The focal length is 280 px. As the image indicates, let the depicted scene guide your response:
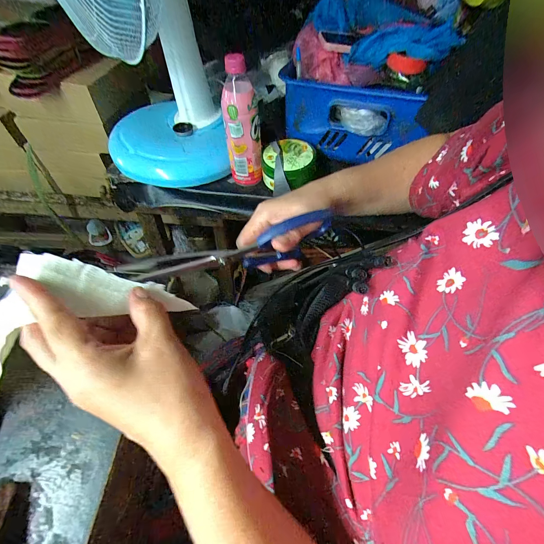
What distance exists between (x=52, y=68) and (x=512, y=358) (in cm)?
104.2

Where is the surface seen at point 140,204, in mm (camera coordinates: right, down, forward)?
(-285, -145, 612)

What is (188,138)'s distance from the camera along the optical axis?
1.916 feet

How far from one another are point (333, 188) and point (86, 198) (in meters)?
0.840

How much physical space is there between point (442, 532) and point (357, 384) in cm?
9.9

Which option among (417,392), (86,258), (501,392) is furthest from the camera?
(86,258)

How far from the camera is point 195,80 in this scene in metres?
0.616

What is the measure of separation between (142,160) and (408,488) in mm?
611

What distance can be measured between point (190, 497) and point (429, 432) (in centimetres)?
14.1

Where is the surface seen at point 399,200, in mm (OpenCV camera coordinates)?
(159, -89, 354)

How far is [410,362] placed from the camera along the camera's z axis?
19.5 cm

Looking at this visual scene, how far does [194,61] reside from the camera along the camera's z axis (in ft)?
1.921

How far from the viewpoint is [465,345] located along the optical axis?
16.8 centimetres

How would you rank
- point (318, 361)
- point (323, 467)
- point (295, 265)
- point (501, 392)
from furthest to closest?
point (295, 265) → point (318, 361) → point (323, 467) → point (501, 392)

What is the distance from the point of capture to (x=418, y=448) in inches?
6.34

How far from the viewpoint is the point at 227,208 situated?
574mm

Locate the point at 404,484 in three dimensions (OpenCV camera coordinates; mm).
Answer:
(74, 120, 159)

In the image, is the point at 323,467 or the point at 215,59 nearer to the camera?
the point at 323,467

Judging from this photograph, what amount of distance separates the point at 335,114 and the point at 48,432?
1.903 ft

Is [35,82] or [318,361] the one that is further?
[35,82]

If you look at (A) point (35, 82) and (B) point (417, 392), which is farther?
(A) point (35, 82)

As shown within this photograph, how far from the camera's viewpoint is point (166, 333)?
184mm

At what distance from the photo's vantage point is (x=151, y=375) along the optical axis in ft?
0.540
